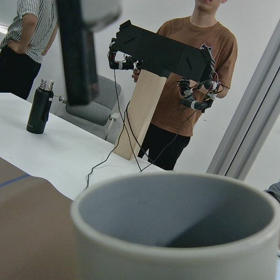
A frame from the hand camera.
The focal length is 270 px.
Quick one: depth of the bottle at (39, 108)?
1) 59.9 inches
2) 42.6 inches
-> 2)
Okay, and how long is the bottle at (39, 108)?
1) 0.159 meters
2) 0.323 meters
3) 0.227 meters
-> 3)
